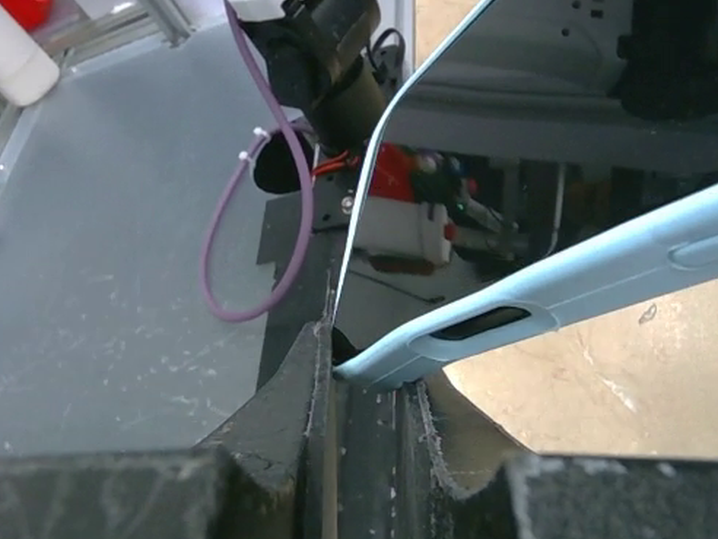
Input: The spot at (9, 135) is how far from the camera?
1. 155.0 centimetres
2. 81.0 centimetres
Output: 2. 81.0 centimetres
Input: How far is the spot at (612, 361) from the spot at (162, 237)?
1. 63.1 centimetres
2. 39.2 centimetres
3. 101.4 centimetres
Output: 2. 39.2 centimetres
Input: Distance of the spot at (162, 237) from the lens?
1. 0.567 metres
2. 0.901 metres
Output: 1. 0.567 metres
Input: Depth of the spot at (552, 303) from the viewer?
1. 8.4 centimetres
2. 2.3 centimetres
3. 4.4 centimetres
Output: 1. 8.4 centimetres
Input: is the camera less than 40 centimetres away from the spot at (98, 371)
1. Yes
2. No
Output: 2. No
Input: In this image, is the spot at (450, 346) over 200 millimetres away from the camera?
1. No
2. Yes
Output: 1. No
